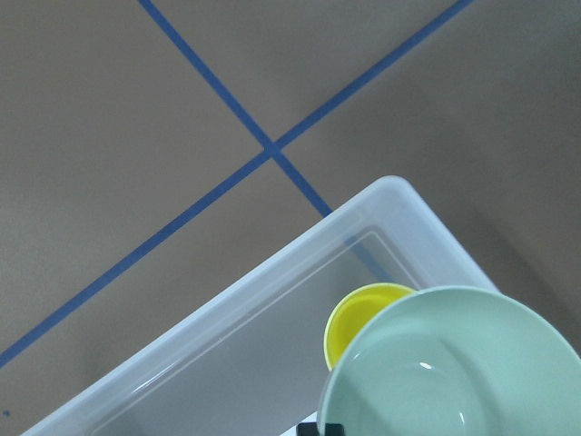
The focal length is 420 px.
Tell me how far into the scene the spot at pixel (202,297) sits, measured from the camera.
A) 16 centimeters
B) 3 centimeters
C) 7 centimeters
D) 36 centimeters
D)

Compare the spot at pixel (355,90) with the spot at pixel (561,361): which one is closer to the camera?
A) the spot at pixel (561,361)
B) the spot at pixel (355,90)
A)

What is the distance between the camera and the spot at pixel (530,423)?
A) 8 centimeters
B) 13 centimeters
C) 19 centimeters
C)

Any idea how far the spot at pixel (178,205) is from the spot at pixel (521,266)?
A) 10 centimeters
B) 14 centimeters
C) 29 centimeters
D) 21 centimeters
C)

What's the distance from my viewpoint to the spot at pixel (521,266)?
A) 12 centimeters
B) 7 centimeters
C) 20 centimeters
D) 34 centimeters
D)

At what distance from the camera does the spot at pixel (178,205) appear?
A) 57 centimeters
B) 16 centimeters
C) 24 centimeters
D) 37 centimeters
D)

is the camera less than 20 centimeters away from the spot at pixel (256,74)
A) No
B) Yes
A)

